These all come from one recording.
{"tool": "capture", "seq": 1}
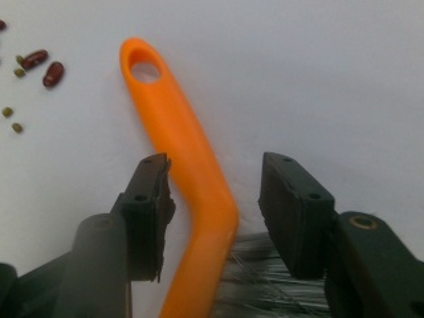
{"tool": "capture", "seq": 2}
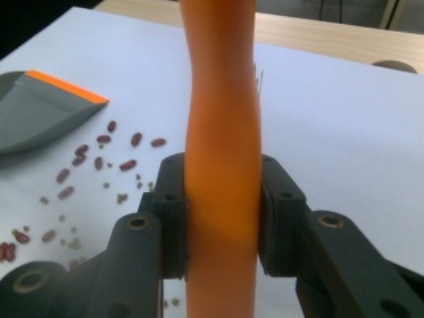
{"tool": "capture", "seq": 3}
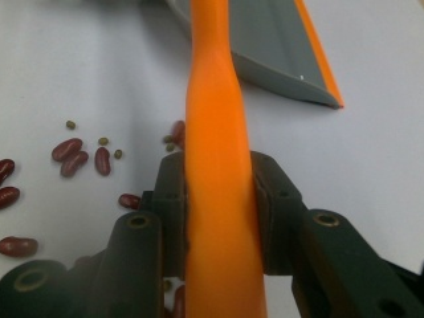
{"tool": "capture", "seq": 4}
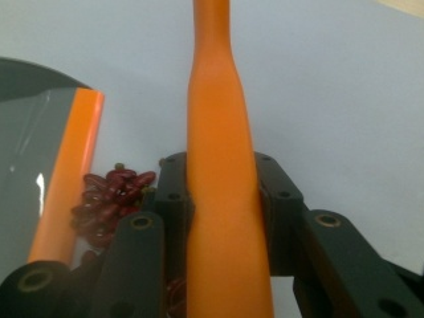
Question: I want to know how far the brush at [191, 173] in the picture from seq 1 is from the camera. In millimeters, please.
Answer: 104 mm

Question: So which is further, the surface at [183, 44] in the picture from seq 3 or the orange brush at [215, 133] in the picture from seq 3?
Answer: the surface at [183, 44] in the picture from seq 3

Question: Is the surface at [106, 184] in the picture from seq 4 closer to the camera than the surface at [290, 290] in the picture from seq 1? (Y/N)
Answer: N

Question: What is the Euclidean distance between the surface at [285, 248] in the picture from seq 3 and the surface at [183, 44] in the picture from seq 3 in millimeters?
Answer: 183 mm

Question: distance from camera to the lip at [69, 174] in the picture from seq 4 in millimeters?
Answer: 152 mm

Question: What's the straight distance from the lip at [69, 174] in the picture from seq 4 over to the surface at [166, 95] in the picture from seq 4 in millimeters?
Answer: 80 mm

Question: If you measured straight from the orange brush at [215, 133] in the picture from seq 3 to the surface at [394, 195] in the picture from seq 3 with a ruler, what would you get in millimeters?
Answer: 173 mm

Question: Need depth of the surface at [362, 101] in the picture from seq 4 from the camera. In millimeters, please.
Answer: 212 mm

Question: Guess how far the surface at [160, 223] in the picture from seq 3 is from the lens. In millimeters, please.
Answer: 70 mm

